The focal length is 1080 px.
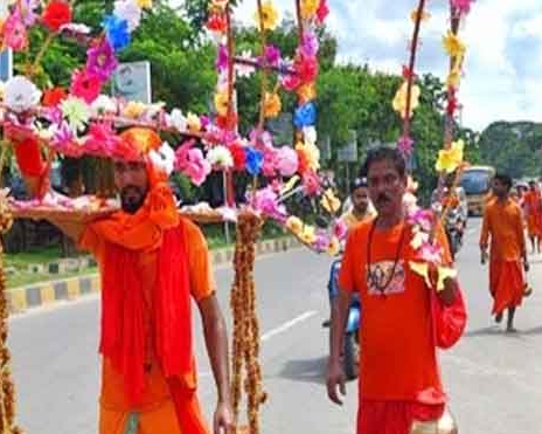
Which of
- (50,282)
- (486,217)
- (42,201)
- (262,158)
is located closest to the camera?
(42,201)

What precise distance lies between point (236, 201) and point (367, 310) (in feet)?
3.34

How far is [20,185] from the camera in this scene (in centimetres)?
447

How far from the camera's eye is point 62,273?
19420mm

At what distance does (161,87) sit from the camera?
24.5 metres

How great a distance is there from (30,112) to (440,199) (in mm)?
1867

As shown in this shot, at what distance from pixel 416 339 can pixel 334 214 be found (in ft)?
5.33

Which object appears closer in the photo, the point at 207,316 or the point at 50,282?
the point at 207,316

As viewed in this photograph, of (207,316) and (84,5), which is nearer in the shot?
(207,316)

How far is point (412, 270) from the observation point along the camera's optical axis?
4.21 meters

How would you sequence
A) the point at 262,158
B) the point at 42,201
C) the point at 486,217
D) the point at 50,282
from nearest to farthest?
1. the point at 42,201
2. the point at 262,158
3. the point at 486,217
4. the point at 50,282

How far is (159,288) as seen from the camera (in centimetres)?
363

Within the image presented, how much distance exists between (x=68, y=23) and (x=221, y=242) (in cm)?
2566

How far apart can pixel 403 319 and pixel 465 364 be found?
5.85 metres

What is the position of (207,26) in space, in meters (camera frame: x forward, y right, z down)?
(5.19, -0.31, -0.92)

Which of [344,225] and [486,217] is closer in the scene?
[344,225]

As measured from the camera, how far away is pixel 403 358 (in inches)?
166

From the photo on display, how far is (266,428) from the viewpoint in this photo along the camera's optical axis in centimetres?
726

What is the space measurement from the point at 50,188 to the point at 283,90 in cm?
271

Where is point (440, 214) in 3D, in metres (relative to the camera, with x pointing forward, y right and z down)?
(4.43, 0.70, -0.01)

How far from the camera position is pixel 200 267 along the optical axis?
3.77 metres

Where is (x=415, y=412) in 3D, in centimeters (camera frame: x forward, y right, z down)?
(419, 56, 75)

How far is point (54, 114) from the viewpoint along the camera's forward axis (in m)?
3.55
